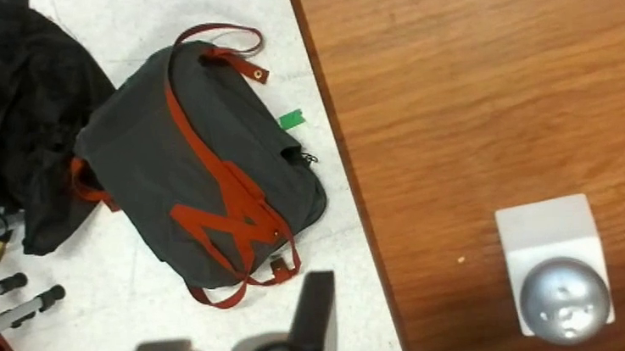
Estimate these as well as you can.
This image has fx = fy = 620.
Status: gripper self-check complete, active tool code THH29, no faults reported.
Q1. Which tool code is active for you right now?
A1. The active tool code is THH29.

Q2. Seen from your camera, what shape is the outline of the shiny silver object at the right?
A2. Round

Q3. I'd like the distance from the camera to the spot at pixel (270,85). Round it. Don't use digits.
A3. One hundred six centimetres.

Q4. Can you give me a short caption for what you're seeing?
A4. Grey bag beside a wooden table

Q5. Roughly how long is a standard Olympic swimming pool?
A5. An Olympic swimming pool is 50 metres long.

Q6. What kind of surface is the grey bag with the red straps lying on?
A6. It's lying on a pale, whitish floor.

